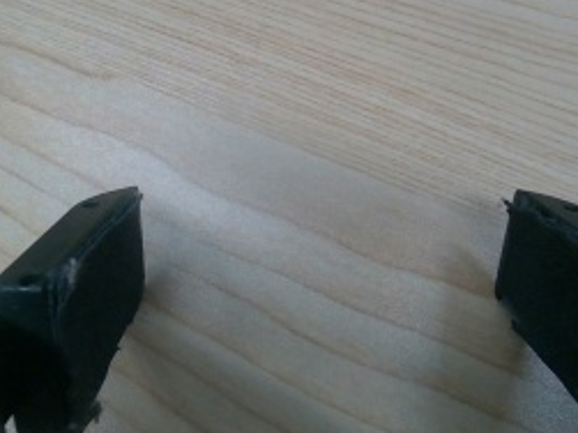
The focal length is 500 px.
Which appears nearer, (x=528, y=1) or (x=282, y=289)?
(x=282, y=289)

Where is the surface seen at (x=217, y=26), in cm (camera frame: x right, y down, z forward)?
(-2.1, -5.7, 14.7)

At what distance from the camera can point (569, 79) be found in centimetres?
14.1

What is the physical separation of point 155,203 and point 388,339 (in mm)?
64

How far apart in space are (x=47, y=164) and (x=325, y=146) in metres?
0.073

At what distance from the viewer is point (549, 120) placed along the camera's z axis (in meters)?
0.136

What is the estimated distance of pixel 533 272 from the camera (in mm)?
85

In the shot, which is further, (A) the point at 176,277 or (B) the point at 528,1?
(B) the point at 528,1

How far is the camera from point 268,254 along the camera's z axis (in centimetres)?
12.1

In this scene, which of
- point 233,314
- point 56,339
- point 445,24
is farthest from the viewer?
point 445,24

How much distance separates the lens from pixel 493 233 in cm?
12.2

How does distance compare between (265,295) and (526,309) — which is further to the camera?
(265,295)

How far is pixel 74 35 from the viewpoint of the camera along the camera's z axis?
0.481ft

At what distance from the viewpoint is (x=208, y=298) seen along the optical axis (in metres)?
0.116

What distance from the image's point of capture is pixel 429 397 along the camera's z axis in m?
0.108

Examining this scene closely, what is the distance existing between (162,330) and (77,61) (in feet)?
0.277

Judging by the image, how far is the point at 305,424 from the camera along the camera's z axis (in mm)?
106

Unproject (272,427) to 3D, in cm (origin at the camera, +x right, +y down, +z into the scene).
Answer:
(-0.3, 4.4, 10.6)

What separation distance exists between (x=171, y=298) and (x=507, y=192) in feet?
0.282

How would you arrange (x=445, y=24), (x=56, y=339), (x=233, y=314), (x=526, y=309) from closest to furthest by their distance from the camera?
(x=56, y=339) → (x=526, y=309) → (x=233, y=314) → (x=445, y=24)

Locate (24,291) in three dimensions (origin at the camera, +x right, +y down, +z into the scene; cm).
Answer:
(-3.2, 0.9, 6.0)

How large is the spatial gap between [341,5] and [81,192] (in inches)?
3.70
